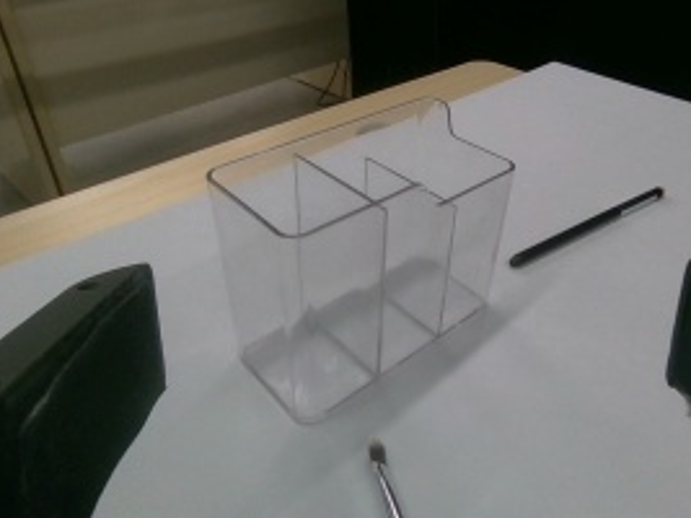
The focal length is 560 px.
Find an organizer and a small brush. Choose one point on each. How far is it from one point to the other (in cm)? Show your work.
Organizer: at (358, 286), depth ≈ 21.7 cm
Small brush: at (376, 449), depth ≈ 23.2 cm
Difference in the image plane ≈ 6.9 cm
Depth difference = 23.2 - 21.7 = 1.5 cm
Distance = sqrt(difference in the image plane^2 + depth difference^2) = sqrt(6.9^2 + 1.5^2) = 7.1 cm
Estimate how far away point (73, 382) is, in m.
0.066
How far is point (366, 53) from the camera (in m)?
1.426
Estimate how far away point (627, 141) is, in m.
0.475
